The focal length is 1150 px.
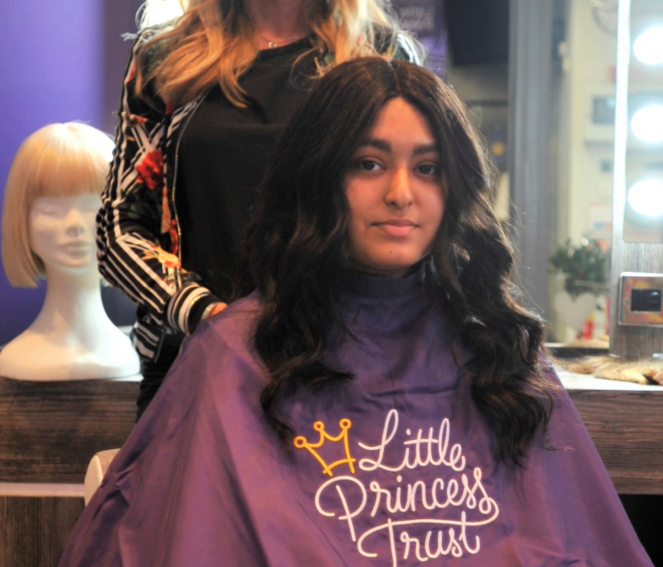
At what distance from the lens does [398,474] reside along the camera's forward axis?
4.09 ft

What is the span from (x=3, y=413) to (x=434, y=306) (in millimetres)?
927

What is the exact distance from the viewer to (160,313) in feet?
4.79

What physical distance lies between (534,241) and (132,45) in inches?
33.9

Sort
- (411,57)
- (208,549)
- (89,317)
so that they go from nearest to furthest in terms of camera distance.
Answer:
(208,549) → (411,57) → (89,317)

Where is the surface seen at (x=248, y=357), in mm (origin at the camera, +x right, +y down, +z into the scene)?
(-91, 81, 1281)

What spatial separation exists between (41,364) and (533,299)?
3.09 feet

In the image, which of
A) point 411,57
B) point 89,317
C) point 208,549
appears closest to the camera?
point 208,549

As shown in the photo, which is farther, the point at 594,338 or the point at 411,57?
the point at 594,338

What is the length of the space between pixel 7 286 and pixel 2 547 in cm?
54

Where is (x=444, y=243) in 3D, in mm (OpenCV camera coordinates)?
(129, -45, 1307)

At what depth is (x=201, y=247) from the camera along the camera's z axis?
1575 millimetres

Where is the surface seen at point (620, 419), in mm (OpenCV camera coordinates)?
(489, 230, 1918)

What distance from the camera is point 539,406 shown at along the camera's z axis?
1304mm

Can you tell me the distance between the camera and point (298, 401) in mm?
1267

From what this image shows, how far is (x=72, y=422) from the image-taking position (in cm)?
197

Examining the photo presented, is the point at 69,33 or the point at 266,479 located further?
the point at 69,33

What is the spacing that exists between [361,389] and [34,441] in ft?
2.87

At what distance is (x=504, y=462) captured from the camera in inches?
50.4

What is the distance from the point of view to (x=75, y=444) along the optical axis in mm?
1968

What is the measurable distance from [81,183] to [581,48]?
3.30 feet

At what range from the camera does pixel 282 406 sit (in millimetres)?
1258

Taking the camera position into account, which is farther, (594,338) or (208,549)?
(594,338)
